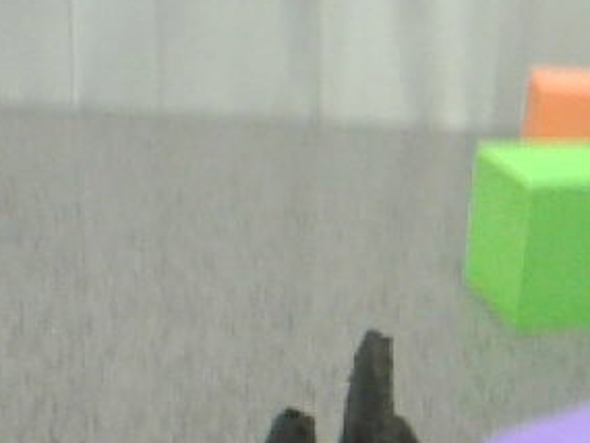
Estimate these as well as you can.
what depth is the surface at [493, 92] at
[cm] 75.4 cm
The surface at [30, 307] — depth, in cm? 42.1 cm
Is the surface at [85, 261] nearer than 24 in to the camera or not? Yes
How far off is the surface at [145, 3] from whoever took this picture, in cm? 75.1 cm
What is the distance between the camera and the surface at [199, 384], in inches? 14.2 in
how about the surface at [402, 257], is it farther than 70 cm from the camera No
